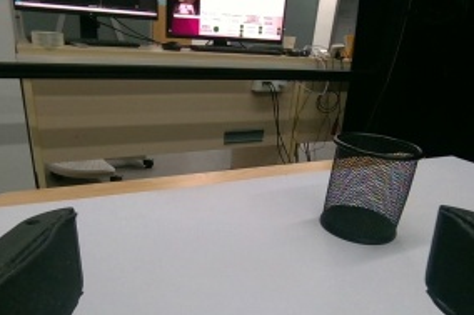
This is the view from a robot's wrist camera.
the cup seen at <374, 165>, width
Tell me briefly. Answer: Around 3.0 inches across.
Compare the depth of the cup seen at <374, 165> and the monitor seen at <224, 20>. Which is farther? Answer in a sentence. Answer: The monitor is further away.
